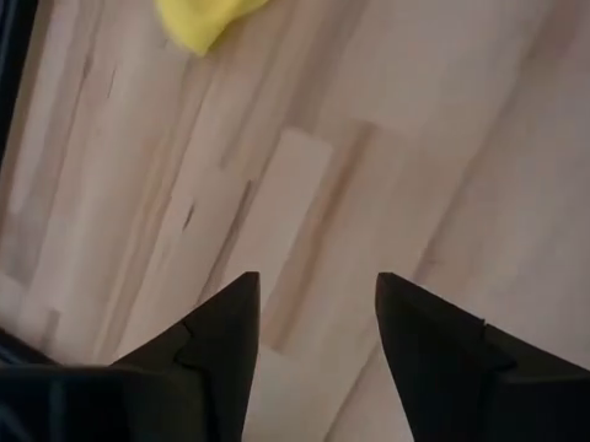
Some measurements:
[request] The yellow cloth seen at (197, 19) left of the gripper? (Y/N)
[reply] Y.
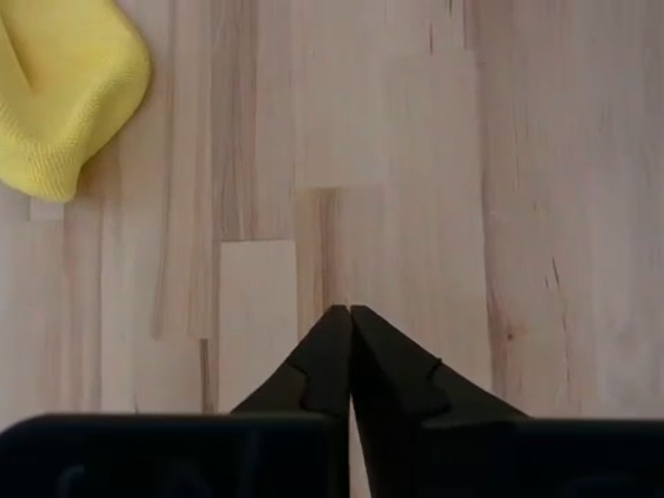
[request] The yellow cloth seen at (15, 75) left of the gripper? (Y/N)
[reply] Y.
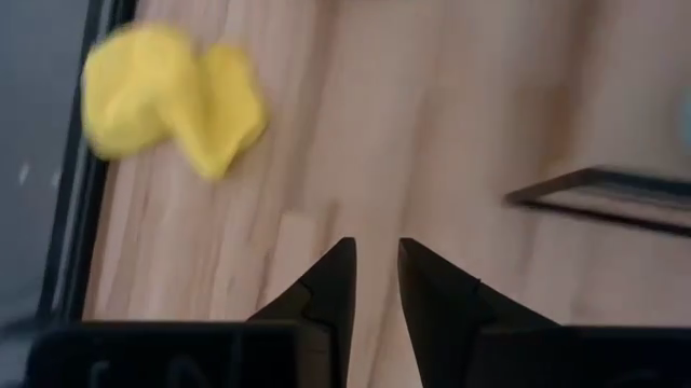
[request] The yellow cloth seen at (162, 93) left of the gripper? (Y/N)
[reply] Y.
